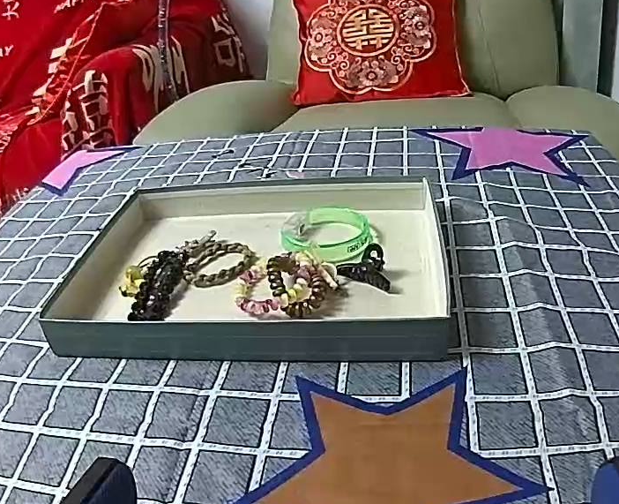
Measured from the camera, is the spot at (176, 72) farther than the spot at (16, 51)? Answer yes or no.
No

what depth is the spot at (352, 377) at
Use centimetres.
33.2cm

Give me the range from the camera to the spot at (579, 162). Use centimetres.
59.1cm

